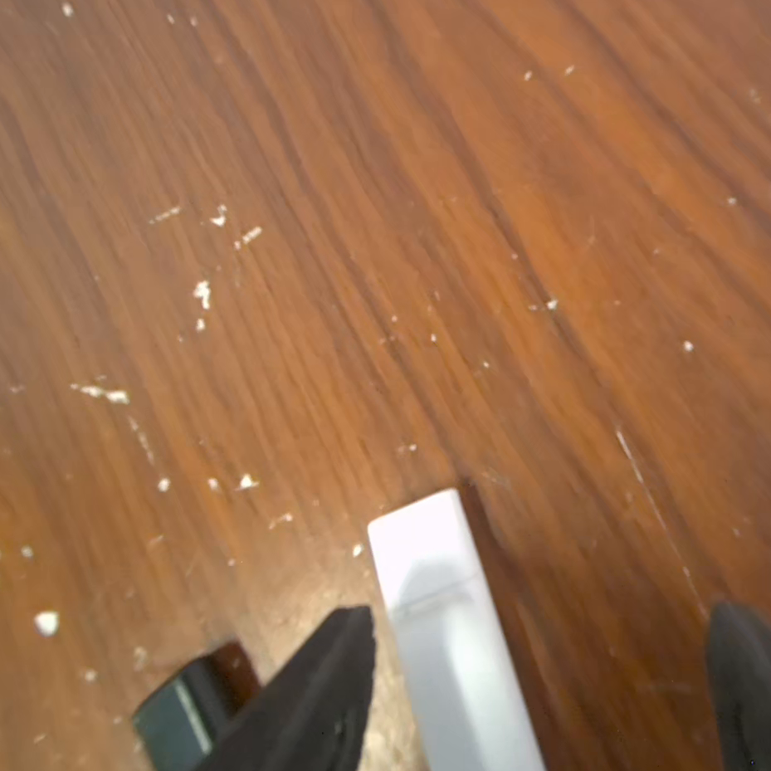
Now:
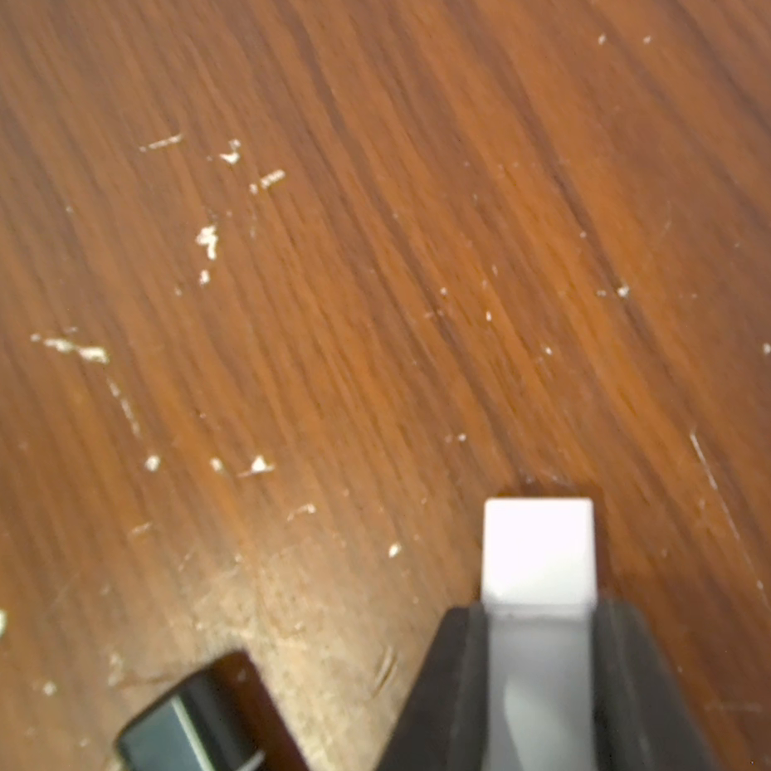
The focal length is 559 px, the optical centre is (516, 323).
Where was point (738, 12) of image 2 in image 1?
[653, 33]
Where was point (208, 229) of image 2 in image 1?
[203, 283]
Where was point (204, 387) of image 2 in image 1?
[202, 418]
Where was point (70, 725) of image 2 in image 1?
[106, 705]
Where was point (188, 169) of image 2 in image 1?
[186, 235]
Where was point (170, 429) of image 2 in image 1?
[177, 455]
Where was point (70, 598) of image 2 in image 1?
[104, 600]
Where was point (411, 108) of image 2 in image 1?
[364, 160]
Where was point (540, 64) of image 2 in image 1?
[474, 106]
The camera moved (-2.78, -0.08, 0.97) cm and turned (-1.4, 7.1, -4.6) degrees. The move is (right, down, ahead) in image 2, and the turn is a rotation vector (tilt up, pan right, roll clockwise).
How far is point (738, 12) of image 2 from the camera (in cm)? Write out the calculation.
Match in image 1: (653, 33)
Lens distortion: small, but non-square pixels can throw off triangulation
Depth by eye ≈ 12.2 cm
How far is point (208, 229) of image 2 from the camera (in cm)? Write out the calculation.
Match in image 1: (203, 283)
Lens distortion: small
With the camera's turn undone = (203, 283) rotated by (1.4, -7.1, 4.6) degrees = (109, 235)
Parallax in x = 109 - 208 = -99 px
Pixels from centre = 109 - 516 = -407 px
Depth = (focal length * move right - pixels from centre * move ahead) / parallax = (559 * (-2.78) - (-407) * 0.97) / (-99) = (-1554.02 - (-394.79)) / (-99) = -1159.23 / (-99) = 11.7 cm
